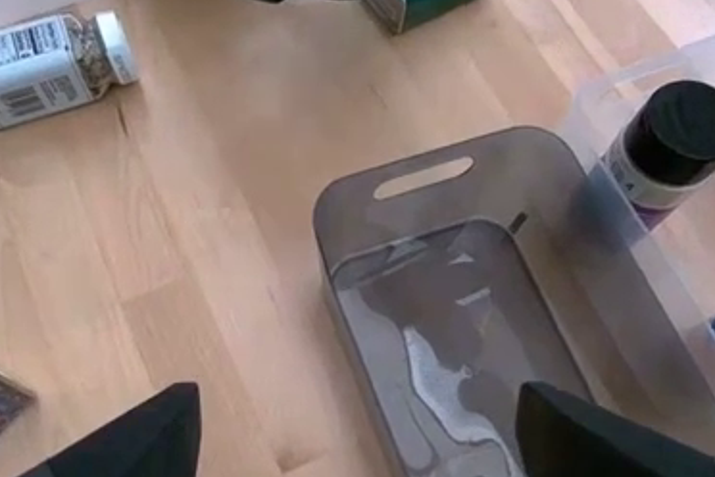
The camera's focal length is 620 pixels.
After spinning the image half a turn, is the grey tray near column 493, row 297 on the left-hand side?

yes

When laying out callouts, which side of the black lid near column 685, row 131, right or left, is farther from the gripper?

right

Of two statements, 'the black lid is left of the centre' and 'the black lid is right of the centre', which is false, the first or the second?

the first

